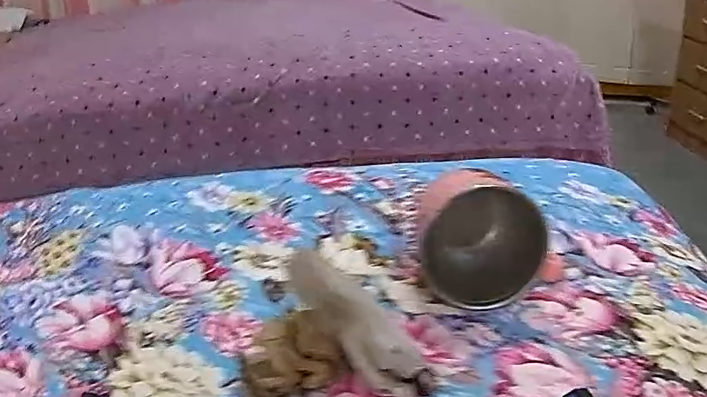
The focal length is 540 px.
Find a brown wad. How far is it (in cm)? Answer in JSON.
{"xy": [291, 360], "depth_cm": 25.2}
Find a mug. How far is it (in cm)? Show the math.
Location: (485, 248)
Opposite edges: (420, 260), (541, 212)
Size in the image = sqrt((541 - 420)^2 + (260 - 212)^2) = 130 px
Real size: about 7.6 cm
Distance from the camera = focal length * real size / size in the image = 540 * 7.6 / 130 = 31.6 cm
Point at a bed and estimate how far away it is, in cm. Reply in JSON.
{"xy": [637, 321], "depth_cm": 27.9}
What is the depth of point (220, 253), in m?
0.358
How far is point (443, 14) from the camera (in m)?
1.384
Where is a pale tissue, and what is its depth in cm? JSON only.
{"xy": [359, 317], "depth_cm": 23.9}
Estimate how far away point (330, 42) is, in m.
1.050
